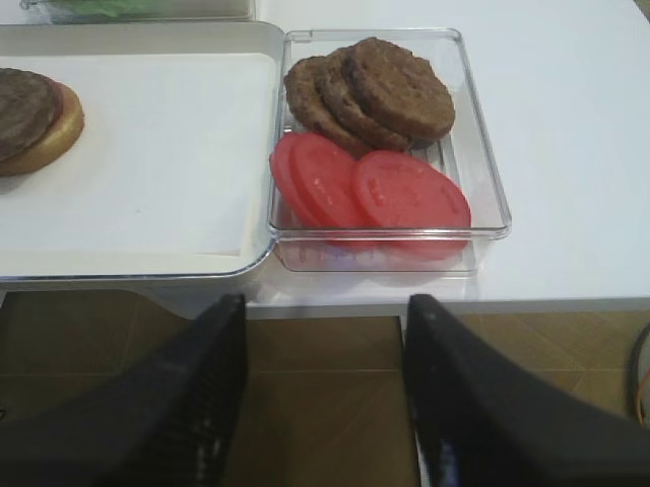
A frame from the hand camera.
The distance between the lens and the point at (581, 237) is 33 cm.
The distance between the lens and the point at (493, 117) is 40 cm.
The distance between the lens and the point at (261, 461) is 102 cm.
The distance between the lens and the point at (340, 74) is 33 cm.
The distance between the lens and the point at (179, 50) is 44 cm.
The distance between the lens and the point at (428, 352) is 10 cm.
